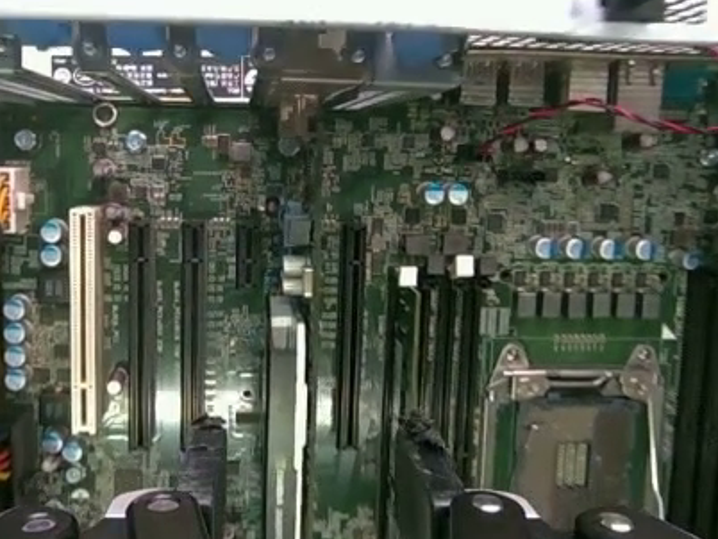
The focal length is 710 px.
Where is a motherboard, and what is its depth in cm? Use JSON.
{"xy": [463, 265], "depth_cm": 26.1}
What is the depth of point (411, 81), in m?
0.163
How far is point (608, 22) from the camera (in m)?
0.124
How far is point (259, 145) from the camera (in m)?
0.271
